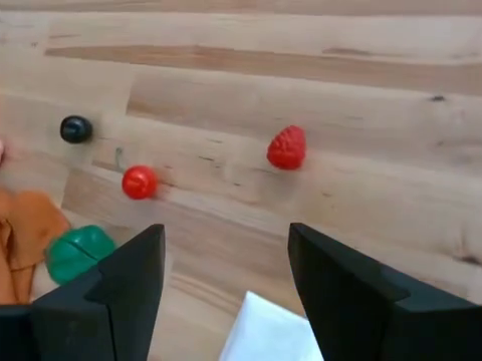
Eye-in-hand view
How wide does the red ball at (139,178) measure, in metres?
I'd estimate 0.025 metres.
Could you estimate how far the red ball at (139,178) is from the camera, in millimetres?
That's 235 millimetres.
